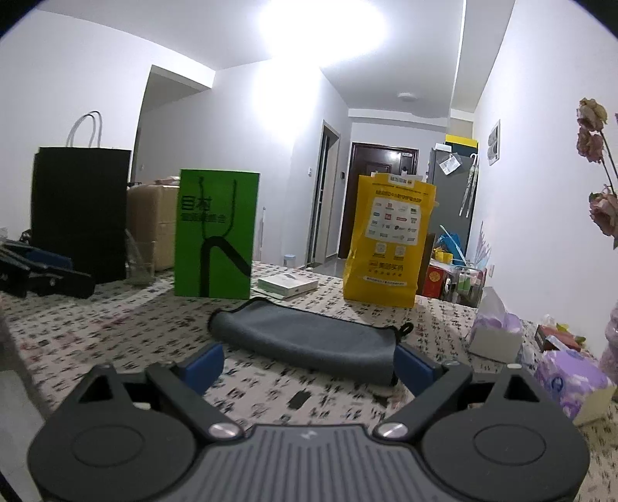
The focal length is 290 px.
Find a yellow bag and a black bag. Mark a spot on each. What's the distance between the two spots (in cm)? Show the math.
Yellow bag: at (393, 206), depth ≈ 59.5 cm
Black bag: at (78, 202), depth ≈ 46.5 cm
Offset across the image ≈ 69.6 cm
Depth offset = 59.5 − 46.5 = 13.0 cm
Distance = √(offset across the image² + depth offset²) = √(69.6² + 13.0²) = 70.8 cm
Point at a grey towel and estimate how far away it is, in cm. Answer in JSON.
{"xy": [294, 337], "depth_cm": 44.0}
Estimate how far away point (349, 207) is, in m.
4.919
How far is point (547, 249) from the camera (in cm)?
91.4
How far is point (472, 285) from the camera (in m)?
1.925
